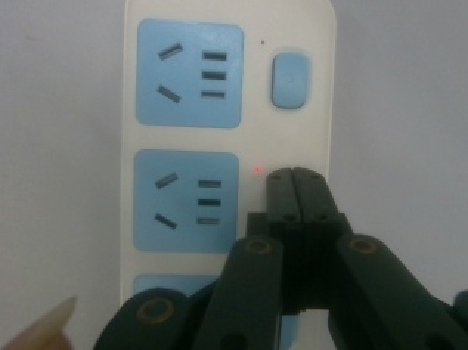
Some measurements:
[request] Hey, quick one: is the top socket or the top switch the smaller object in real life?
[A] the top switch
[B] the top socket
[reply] A
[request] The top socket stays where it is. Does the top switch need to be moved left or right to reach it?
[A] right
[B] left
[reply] B
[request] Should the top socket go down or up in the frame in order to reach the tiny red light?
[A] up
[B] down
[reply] B
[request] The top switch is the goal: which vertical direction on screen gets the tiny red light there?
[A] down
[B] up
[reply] B
